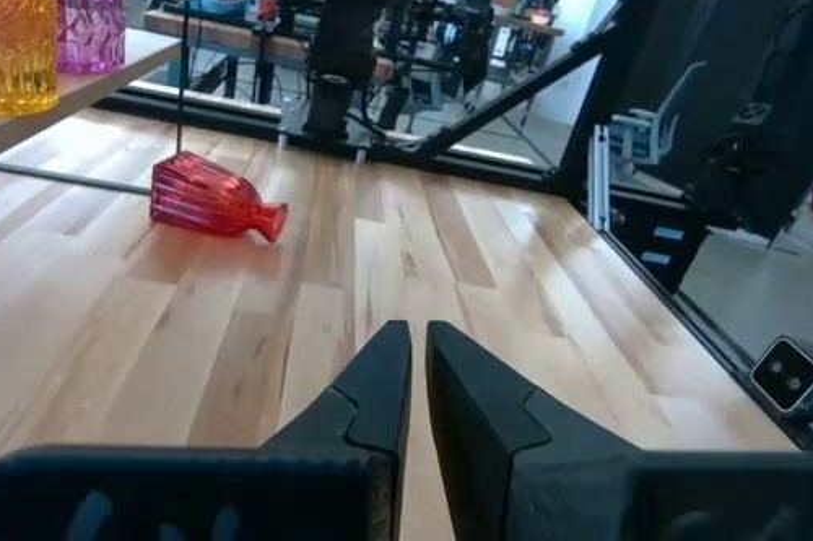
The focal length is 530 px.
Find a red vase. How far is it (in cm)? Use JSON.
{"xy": [204, 199], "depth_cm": 44.6}
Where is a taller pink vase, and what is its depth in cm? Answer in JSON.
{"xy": [91, 18], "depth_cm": 28.2}
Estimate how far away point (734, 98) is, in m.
0.798
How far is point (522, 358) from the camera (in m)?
0.393
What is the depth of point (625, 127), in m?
0.735
